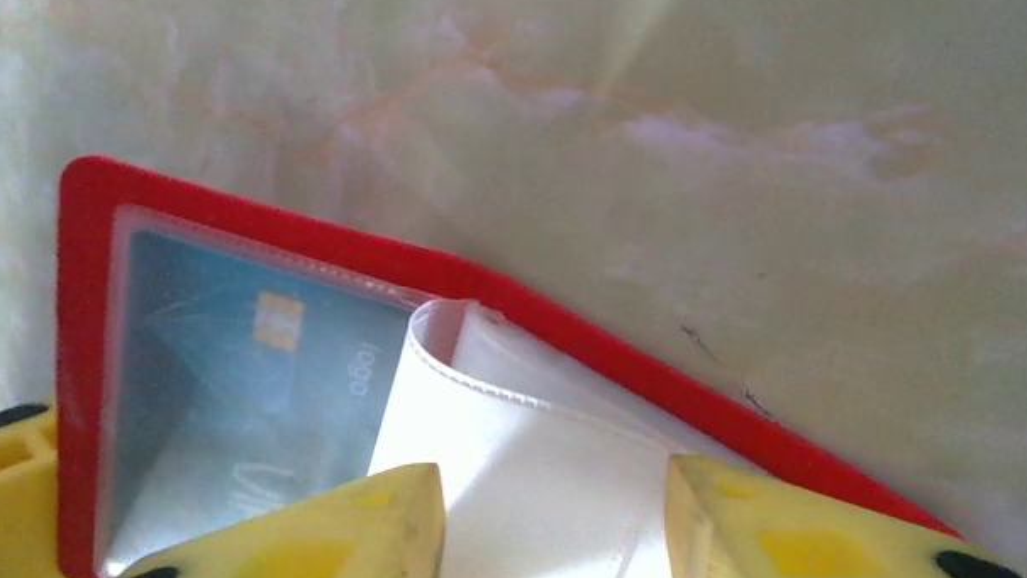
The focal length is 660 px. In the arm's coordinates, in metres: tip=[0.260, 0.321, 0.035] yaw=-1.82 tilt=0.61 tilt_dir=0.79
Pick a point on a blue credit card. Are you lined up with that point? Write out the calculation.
Blue credit card: pixel (256, 368)
Going straight down, the gripper lands at: (581, 467)
Error right in the picture ≈ -0.062 m
Error up in the picture ≈ 0.008 m
Picture right, in the arm's axes = (cos(yaw), sin(yaw)) = (cos(-1.82), sin(-1.82)) = (-0.247, -0.969)
Picture up, in the arm's axes = (-sin(yaw), cos(yaw)) = (0.969, -0.247)
Move = error right · picture right + error up · picture up = -0.062 · (-0.247, -0.969) + 0.008 · (0.969, -0.247) = (0.023, 0.058) m
New position = tip + move = (0.260, 0.321) + (0.023, 0.058) = (0.283, 0.379) m
Length of the move = √(0.023² + 0.058²) = 0.062 m
Lined up (within 0.02 m)? 0.062 ≥ 0.02, so no
